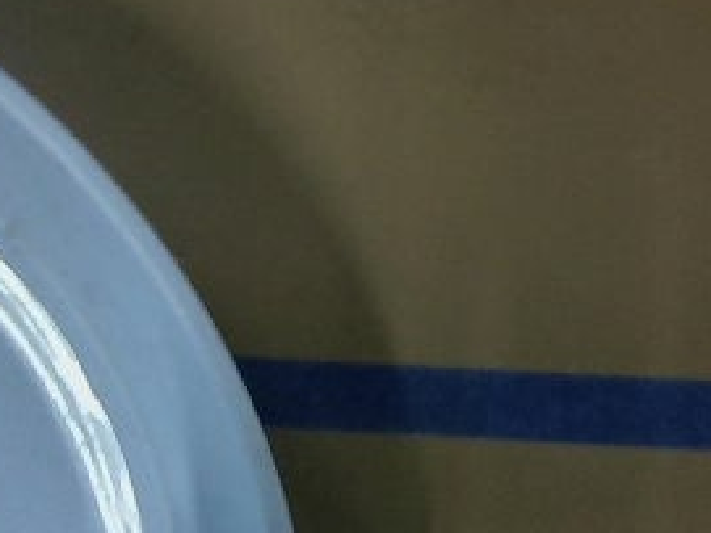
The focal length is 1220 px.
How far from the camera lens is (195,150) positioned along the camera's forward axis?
0.537 feet

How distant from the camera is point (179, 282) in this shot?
147 mm

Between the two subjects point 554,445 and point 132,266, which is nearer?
point 132,266

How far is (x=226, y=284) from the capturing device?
0.166 meters

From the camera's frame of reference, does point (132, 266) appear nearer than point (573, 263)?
Yes

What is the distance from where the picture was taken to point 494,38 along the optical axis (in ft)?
0.537

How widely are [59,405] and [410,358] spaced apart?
4.8 centimetres

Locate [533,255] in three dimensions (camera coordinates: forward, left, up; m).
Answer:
(0.168, -0.024, 0.001)

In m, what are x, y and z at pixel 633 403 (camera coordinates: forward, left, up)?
(0.171, -0.038, -0.019)

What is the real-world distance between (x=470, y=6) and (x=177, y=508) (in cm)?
7.7

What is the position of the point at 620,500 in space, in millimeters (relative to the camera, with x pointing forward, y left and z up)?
(172, -37, -33)

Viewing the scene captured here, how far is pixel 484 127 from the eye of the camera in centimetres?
16.5

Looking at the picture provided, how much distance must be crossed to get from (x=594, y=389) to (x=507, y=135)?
0.037 meters

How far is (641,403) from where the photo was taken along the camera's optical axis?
0.560 feet

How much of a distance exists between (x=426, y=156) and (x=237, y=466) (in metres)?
0.048

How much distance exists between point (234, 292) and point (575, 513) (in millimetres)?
57

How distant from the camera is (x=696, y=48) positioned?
6.50 inches

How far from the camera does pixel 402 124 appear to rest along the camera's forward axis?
165 mm

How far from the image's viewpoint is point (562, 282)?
0.168m

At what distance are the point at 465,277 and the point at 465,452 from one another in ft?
0.081
